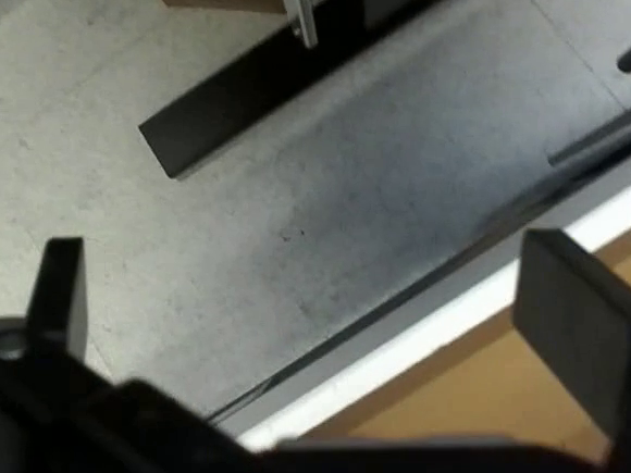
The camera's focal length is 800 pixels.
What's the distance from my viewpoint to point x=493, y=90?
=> Depth: 84.0 centimetres.
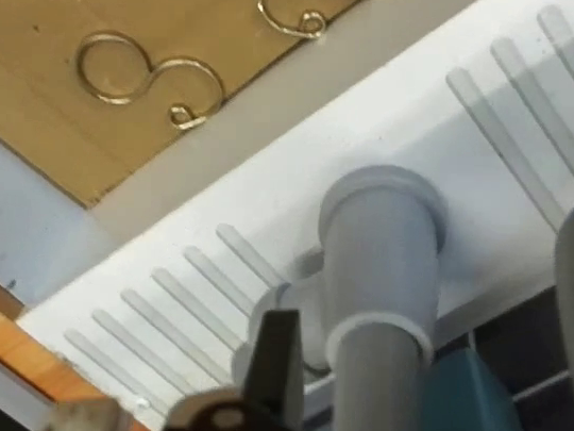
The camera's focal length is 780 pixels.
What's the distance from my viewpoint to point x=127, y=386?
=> Depth: 37.4 centimetres.
